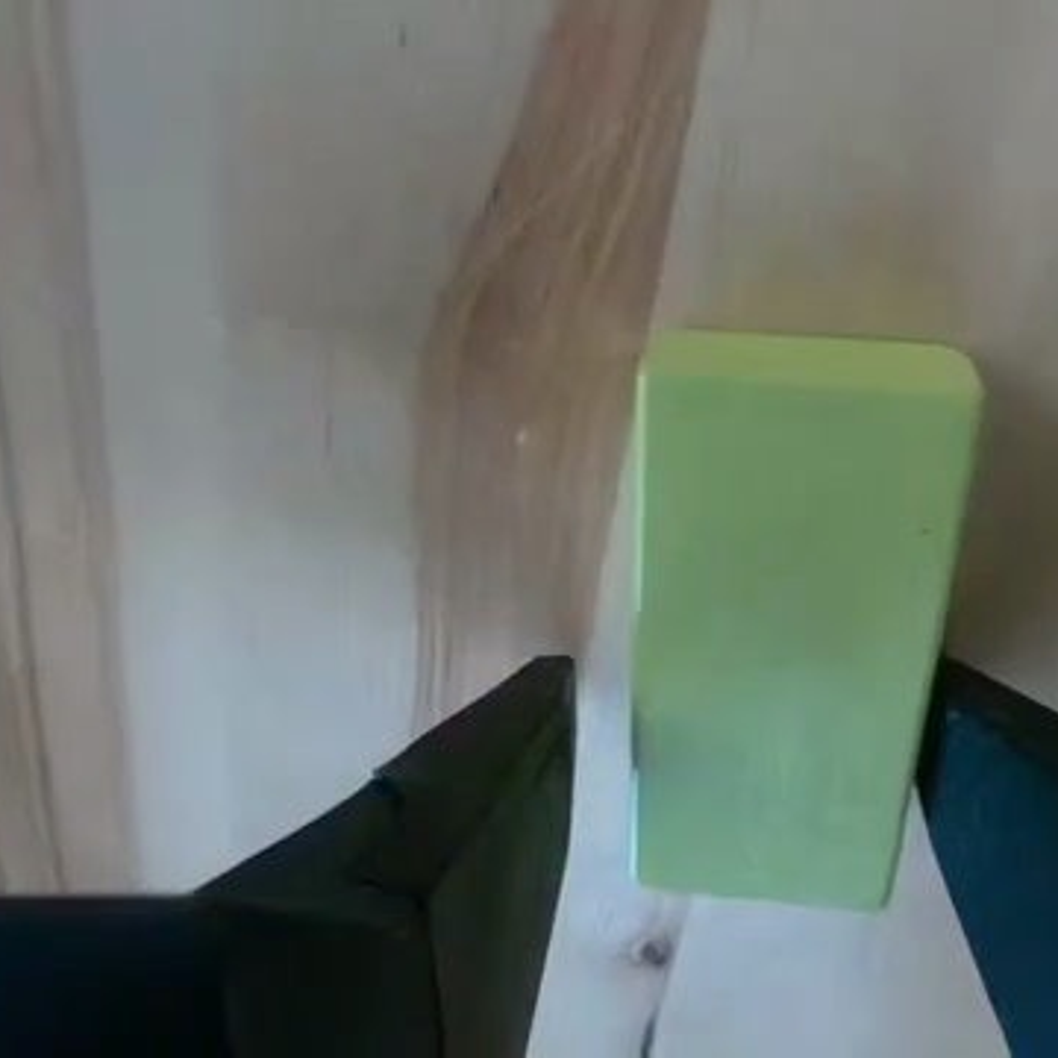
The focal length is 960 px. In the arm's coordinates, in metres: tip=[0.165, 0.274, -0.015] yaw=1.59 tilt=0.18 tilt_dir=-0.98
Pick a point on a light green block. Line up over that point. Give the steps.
Light green block: pixel (803, 430)
Going straight down, the gripper lands at: (758, 703)
Offset right in the picture ≈ 0.004 m
Offset up in the picture ≈ 0.038 m
Picture right, in the arm's axes = (cos(yaw), sin(yaw)) = (cos(1.59), sin(1.59)) = (-0.019, 1.000)
Picture up, in the arm's axes = (-sin(yaw), cos(yaw)) = (-1.000, -0.019)
Move = offset right × picture right + offset up × picture up = 0.004 × (-0.019, 1.000) + 0.038 × (-1.000, -0.019) = (-0.038, 0.003) m
Target = tip + move = (0.165, 0.274) + (-0.038, 0.003) = (0.127, 0.277) m
Length of the move = √((-0.038)² + 0.003²) = 0.038 m
Lined up to begin with (within 0.02 m)? 0.038 ≥ 0.02, so no
